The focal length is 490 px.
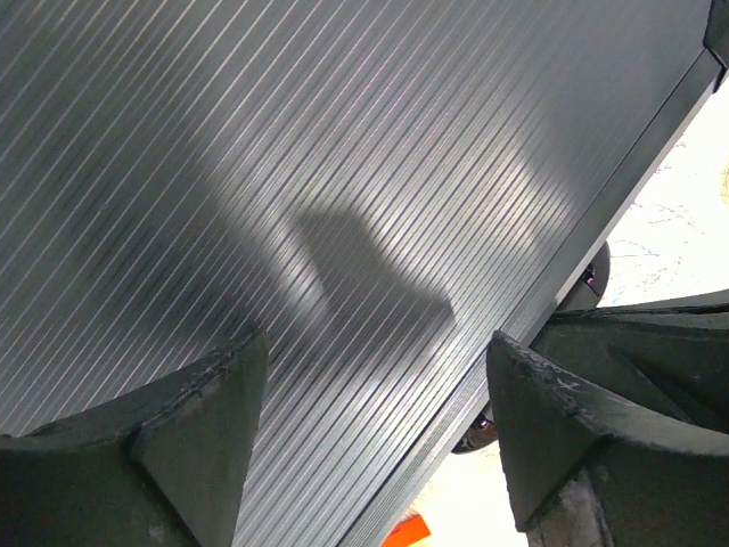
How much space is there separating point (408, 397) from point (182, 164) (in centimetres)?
10.2

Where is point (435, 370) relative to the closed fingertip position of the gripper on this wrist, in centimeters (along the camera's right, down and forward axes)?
(2.2, 1.3, 1.9)

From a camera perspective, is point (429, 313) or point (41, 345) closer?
point (41, 345)

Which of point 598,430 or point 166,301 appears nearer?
point 598,430

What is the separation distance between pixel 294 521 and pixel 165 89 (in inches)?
5.52

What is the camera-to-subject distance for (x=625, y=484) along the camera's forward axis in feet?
0.203

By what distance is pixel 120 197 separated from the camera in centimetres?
13.4

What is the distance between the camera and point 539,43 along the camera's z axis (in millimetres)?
157

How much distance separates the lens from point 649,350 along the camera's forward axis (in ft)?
0.539

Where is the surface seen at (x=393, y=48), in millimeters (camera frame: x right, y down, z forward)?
(9, -67, 145)

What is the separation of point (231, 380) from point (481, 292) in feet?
0.299

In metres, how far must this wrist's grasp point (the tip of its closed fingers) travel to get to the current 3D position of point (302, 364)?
0.025

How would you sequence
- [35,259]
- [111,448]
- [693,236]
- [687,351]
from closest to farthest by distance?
[111,448] < [35,259] < [687,351] < [693,236]

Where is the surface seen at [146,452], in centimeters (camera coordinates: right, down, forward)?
(-3.3, 2.7, 7.4)

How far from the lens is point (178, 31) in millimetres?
130

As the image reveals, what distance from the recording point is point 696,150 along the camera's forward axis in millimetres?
302

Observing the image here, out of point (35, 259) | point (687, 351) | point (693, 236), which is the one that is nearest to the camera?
point (35, 259)

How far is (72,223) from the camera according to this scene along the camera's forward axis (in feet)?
0.433

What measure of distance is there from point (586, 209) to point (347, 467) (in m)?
0.124

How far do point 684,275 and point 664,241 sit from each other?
0.031 meters

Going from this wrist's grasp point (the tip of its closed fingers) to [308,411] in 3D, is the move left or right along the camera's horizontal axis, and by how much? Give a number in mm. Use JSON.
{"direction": "left", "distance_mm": 21}

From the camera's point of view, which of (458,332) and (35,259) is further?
(458,332)

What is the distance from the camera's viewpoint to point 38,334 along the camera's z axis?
5.29 inches

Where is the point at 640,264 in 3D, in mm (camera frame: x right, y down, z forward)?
(177, -5, 307)

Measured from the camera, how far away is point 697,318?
157mm

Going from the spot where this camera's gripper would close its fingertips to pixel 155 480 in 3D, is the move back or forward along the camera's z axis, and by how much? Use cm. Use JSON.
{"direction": "back", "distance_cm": 7.3}
